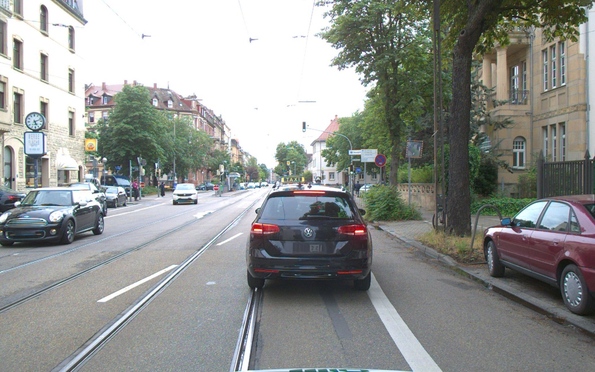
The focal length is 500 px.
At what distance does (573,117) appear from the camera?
24.7 metres

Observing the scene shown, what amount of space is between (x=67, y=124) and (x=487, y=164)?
3296 centimetres

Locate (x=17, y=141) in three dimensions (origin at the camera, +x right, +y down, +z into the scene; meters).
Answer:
(-19.05, -2.66, 33.47)

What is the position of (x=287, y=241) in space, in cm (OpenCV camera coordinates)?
(-18, 70, 627)

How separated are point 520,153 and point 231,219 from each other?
21437 mm

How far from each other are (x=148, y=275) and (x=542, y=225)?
20.5ft

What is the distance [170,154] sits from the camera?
69.4 metres

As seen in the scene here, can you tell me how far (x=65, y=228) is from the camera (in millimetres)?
12909

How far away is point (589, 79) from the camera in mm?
24297

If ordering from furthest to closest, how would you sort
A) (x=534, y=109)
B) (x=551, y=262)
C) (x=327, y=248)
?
(x=534, y=109)
(x=551, y=262)
(x=327, y=248)

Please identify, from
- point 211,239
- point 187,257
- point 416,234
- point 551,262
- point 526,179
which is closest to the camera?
point 551,262

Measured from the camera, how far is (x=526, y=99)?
1150 inches

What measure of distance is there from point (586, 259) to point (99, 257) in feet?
29.4

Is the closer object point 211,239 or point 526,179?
point 211,239

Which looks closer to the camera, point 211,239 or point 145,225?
point 211,239

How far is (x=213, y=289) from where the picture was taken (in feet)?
23.7

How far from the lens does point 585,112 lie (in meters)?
24.3

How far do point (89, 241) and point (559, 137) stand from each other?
23155mm

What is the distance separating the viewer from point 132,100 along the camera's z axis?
2479 inches

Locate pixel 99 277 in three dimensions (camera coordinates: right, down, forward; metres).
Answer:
(-3.31, 1.48, 8.18)

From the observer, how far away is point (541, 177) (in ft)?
54.2

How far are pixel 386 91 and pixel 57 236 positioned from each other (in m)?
14.2

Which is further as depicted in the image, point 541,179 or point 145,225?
point 145,225
